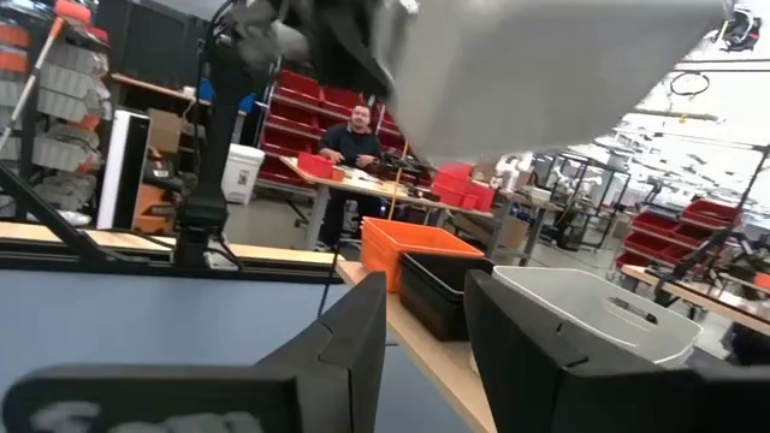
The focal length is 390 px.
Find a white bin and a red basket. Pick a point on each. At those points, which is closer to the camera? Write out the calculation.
White bin: at (244, 156), depth: about 366.3 cm
Red basket: at (314, 164), depth: about 251.5 cm
Comparison: 251.5 < 366.3
Closer to the camera: red basket
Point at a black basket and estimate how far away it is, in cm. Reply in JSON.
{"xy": [428, 307], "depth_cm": 41.6}
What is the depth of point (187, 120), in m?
3.544
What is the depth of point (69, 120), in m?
2.117
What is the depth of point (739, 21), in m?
3.032
